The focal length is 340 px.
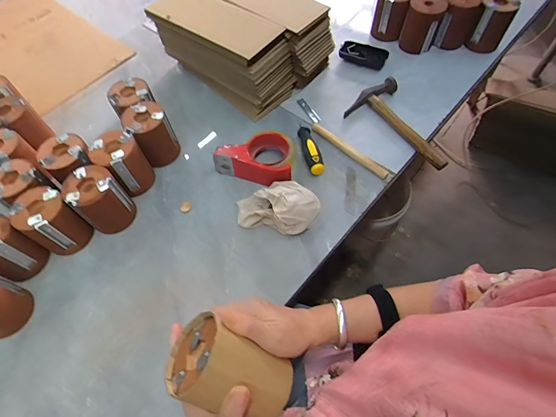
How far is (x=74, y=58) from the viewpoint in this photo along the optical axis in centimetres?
89.1

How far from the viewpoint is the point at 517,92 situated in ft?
5.404

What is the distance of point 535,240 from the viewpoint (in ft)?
4.926

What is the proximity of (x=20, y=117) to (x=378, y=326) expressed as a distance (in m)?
0.723

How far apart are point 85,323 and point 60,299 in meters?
0.068

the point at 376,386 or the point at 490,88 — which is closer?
the point at 376,386

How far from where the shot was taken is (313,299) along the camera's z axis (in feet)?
4.156

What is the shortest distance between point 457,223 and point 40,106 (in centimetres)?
170.0

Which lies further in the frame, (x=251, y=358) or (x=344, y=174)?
(x=344, y=174)

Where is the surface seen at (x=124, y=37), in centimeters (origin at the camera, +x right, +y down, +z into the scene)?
(-42.1, -46.9, 93.9)

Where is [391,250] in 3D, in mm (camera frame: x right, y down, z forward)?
(460, 172, 1388)

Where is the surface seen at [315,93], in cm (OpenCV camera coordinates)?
(8.7, -26.5, 79.0)

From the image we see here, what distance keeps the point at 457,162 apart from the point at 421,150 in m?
1.210

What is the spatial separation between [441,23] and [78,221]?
0.904 meters

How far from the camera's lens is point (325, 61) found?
828 millimetres

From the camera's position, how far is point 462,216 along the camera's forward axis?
1613 mm

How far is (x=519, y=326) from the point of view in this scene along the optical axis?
0.222 meters

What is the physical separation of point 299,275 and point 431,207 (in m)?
1.299

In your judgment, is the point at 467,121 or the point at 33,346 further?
the point at 467,121

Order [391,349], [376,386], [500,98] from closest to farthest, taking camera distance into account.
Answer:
[376,386], [391,349], [500,98]

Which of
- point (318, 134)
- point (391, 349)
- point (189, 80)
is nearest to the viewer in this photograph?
point (391, 349)

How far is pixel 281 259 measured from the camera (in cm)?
58.8

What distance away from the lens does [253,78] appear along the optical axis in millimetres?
660
